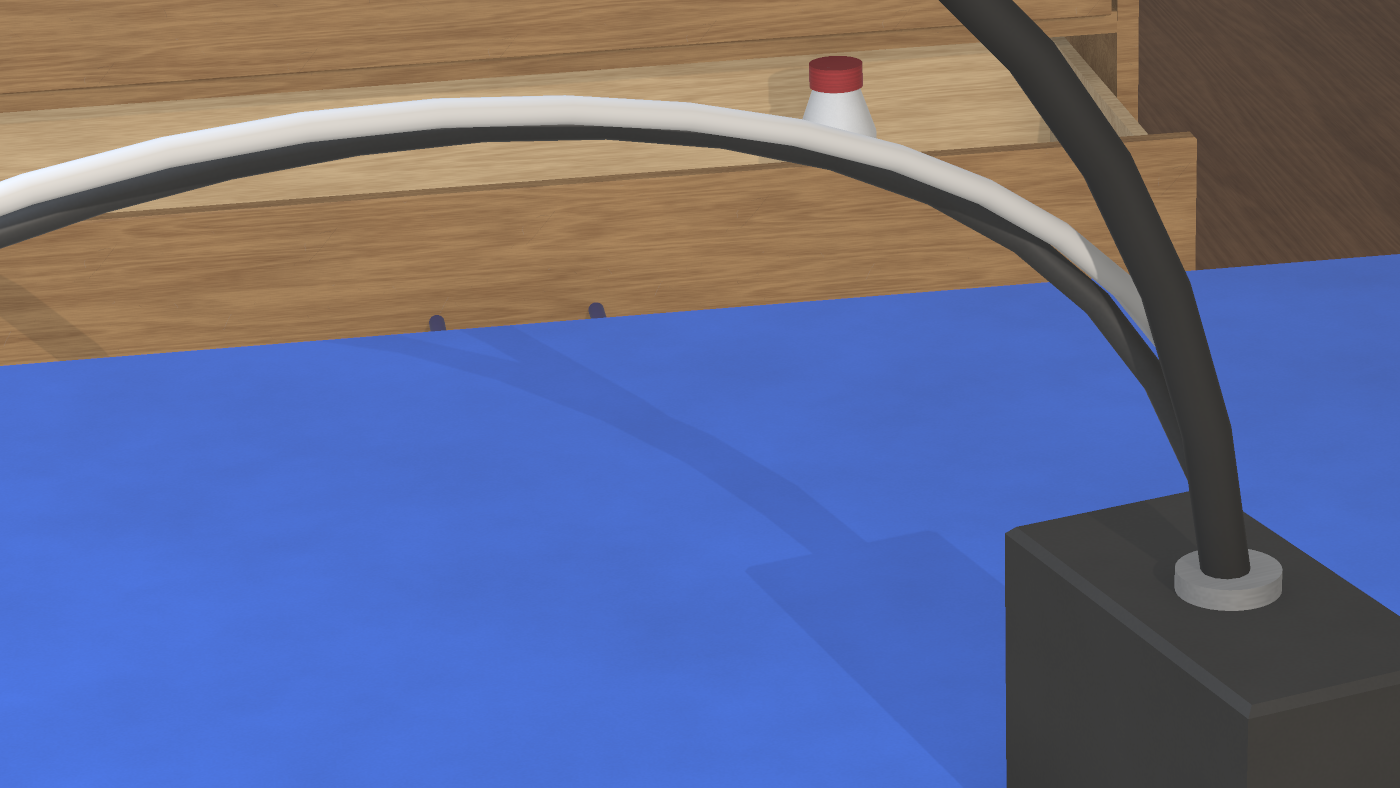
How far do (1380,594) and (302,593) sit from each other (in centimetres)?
30.1

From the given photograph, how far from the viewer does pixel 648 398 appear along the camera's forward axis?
116.5 cm

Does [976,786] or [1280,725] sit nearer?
[1280,725]

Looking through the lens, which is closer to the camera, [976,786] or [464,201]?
[976,786]

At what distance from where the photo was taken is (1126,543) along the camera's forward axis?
0.844 m

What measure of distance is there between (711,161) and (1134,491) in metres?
1.087

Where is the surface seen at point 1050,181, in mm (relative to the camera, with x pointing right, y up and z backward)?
(179, 108, -1865)

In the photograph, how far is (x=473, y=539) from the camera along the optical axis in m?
1.064

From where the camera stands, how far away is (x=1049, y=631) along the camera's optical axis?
33.24 inches

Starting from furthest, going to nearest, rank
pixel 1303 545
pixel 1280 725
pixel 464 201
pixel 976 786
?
pixel 464 201 > pixel 1303 545 > pixel 976 786 > pixel 1280 725

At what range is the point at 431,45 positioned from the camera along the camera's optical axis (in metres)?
1.986

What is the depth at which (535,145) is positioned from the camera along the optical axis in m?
2.130

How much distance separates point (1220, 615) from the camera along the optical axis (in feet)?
2.644

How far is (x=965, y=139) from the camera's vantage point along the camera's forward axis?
2164mm

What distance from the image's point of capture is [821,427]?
1136 mm

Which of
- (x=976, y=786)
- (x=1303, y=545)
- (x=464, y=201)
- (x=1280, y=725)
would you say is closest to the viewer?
(x=1280, y=725)

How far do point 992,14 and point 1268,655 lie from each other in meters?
0.153

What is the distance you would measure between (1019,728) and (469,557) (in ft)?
0.768

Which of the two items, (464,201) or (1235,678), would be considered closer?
(1235,678)

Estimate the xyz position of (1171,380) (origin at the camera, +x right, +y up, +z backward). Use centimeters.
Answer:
(10.2, 0.3, -79.2)

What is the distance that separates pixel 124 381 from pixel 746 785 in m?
0.362

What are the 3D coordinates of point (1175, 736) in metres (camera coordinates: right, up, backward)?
(0.103, -0.074, -0.794)

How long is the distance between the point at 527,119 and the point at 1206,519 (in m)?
0.195
